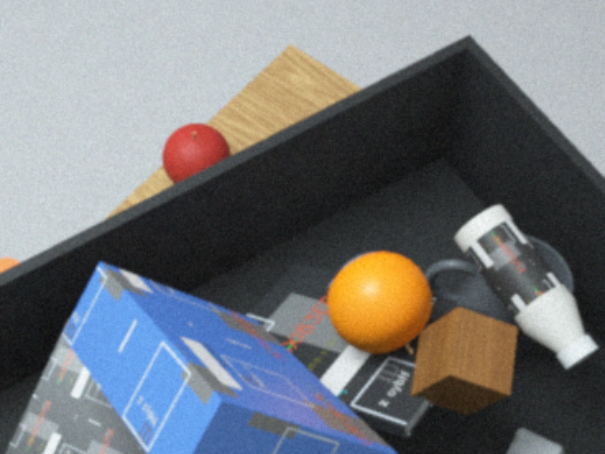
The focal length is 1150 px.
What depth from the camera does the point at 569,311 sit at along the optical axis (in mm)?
927

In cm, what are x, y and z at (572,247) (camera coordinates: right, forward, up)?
(23.5, 102.8, -1.8)

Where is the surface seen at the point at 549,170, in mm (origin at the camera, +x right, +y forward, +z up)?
(210, 1000, 48)

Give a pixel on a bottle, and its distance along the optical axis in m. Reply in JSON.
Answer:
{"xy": [525, 285], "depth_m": 0.931}

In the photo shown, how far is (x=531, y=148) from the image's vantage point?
3.312ft

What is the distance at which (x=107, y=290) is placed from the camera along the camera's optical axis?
2.671ft

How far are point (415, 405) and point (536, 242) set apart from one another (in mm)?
212

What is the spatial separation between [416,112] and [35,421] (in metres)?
0.443

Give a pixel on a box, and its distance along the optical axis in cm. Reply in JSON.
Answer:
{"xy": [226, 403], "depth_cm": 67.6}

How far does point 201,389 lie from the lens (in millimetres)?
691

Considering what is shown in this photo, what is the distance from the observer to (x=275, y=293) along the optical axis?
103.7cm

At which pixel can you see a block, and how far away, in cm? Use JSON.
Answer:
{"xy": [464, 361], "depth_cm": 85.3}

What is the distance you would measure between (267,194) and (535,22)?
49.15 inches

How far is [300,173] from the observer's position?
1025 millimetres

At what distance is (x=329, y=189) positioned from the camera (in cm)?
108.1

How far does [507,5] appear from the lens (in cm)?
215.2
